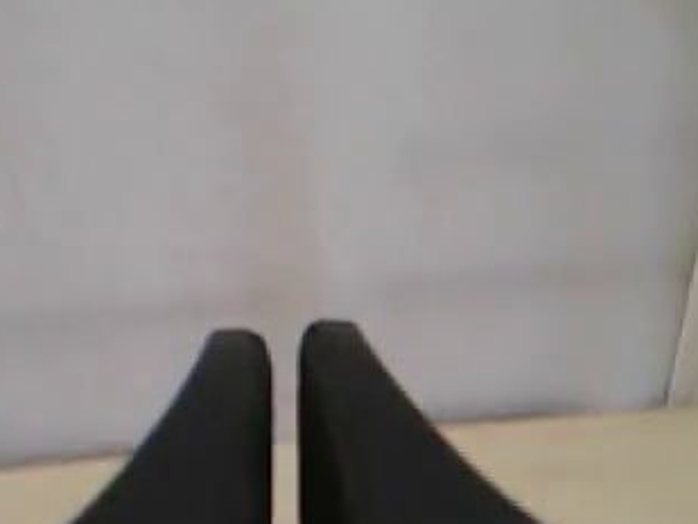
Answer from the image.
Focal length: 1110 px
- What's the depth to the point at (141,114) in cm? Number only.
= 65.7
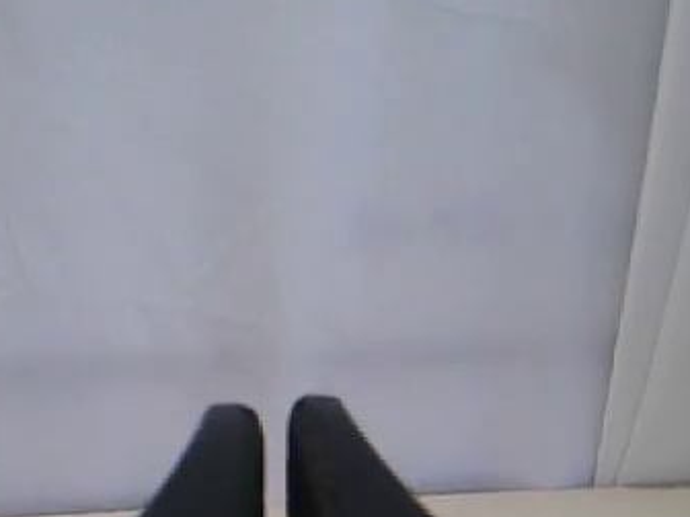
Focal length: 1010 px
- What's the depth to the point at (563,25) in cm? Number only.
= 71.6
